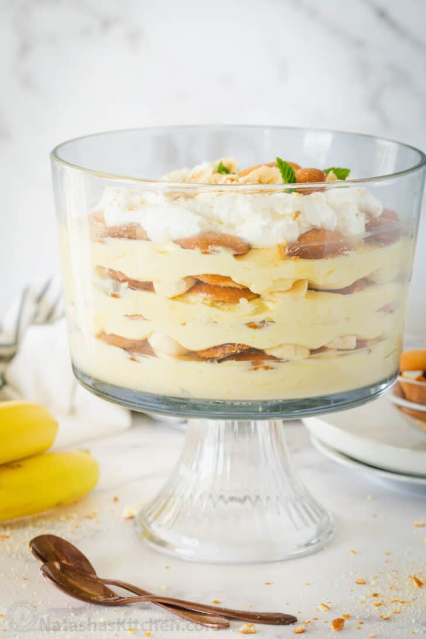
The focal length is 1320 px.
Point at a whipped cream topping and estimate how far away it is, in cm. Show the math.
Location: (241, 212)
Edges: (95, 209), (381, 212)
Span in the image = √((381 - 95)² + (212 - 209)²) = 286 px
Real span ≈ 15.8 cm
Distance from the camera = focal length × real span / span in the image = 1320 × 15.8 / 286 = 72.9 cm
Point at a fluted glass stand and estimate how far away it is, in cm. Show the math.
Location: (236, 498)
Edges: (157, 495), (329, 515)
Span in the image = √((329 - 157)² + (515 - 495)²) = 173 px
Real span ≈ 11.3 cm
Distance from the camera = focal length × real span / span in the image = 1320 × 11.3 / 173 = 86.2 cm
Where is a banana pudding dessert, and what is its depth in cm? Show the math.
Location: (239, 285)
Edges: (65, 287), (405, 280)
Span in the image = √((405 - 65)² + (287 - 280)²) = 340 px
Real span ≈ 19.3 cm
Distance from the camera = focal length × real span / span in the image = 1320 × 19.3 / 340 = 74.9 cm
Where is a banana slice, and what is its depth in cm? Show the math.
Location: (288, 352)
Edges: (264, 350), (309, 353)
Span in the image = √((309 - 264)² + (353 - 350)²) = 45 px
Real span ≈ 2.6 cm
Distance from the camera = focal length × real span / span in the image = 1320 × 2.6 / 45 = 76.3 cm
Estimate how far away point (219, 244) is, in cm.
72.4
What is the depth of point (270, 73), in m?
1.093
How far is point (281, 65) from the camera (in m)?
1.088
